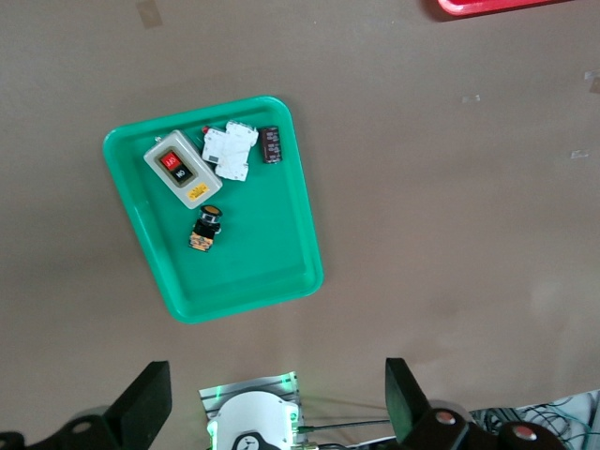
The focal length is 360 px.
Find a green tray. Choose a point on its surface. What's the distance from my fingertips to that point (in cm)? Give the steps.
Where the fingertips would meet: pixel (280, 366), depth ≈ 16.4 cm
Green tray: pixel (160, 281), depth ≈ 57.7 cm
Forward = object depth − fingertip depth = 57.7 − 16.4 = 41.3 cm
Right of the fingertips ≈ -21.6 cm
Down from the fingertips ≈ 2.2 cm
Straight-line distance = √(forward² + right² + down²) = √(41.3² + (-21.6)² + 2.2²) = 46.7 cm
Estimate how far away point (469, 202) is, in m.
0.638
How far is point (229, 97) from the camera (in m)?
0.515
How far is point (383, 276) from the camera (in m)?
0.671
